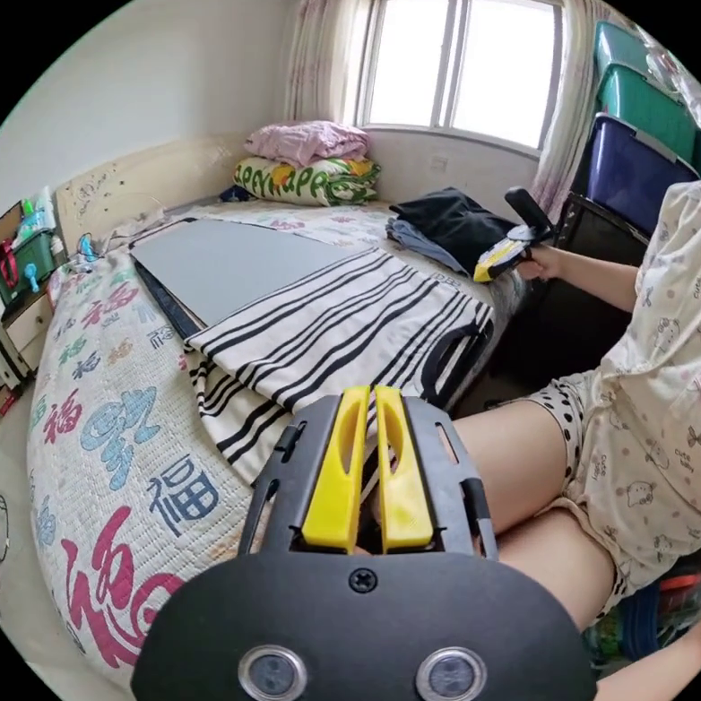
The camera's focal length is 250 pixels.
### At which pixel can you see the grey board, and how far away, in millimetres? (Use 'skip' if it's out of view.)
(x=222, y=263), 765mm

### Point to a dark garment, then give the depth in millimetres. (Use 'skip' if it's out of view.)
(x=443, y=212), 875mm

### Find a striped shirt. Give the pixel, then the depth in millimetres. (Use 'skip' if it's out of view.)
(x=331, y=331), 464mm

